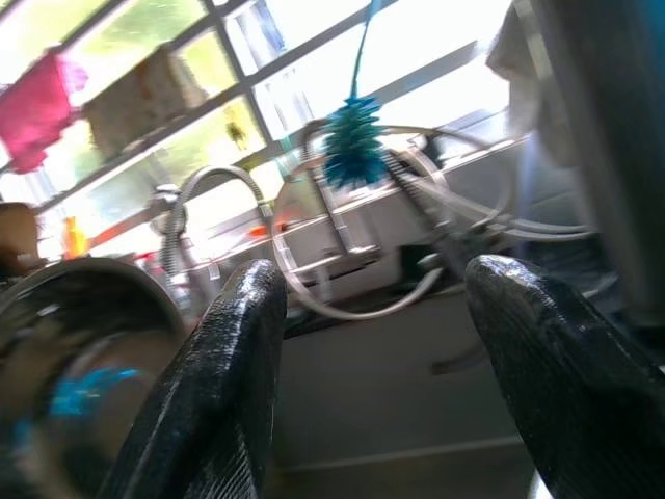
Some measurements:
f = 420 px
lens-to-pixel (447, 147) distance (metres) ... 0.549
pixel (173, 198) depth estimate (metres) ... 0.695
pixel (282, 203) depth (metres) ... 0.586
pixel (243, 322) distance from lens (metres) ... 0.069
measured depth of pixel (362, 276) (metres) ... 0.591
